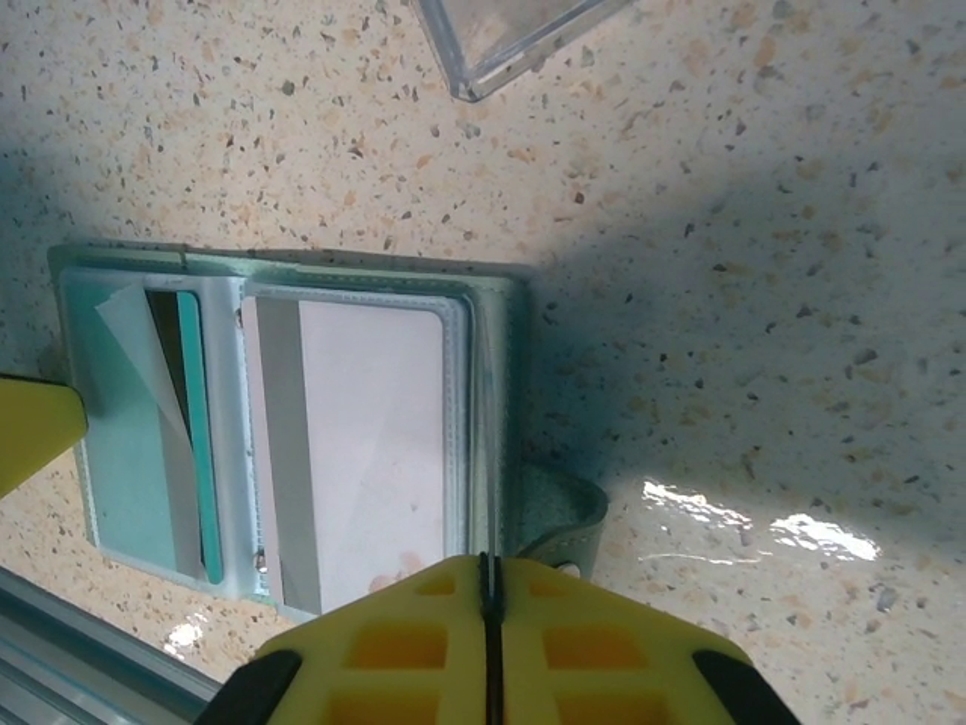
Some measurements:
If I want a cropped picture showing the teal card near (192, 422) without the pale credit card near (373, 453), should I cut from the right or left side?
right
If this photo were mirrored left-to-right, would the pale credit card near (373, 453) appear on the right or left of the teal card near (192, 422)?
left
